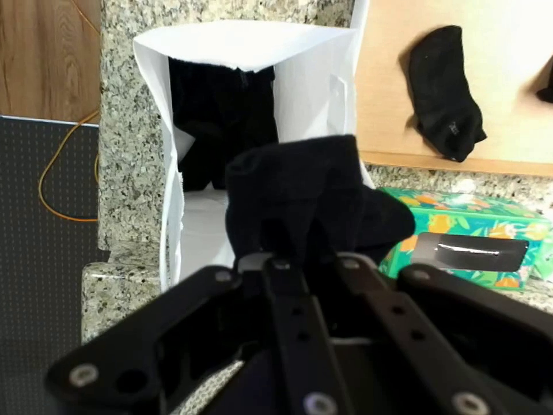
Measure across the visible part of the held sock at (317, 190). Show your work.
Physical span ≈ 4.1 cm
Edge pixels: (313, 138), (323, 262)
Span in pixels = sqrt((323 - 313)^2 + (262 - 138)^2) = 124 px
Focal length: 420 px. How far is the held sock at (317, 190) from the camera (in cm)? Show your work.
Distance = focal length * physical span / span in pixels = 420 * 4.1 / 124 = 13.9 cm
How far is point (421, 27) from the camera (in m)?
0.579
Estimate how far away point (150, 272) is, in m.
0.578
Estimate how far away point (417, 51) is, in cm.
58.2
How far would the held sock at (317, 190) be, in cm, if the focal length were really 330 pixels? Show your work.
Distance = focal length * physical span / span in pixels = 330 * 4.1 / 124 = 10.9 cm
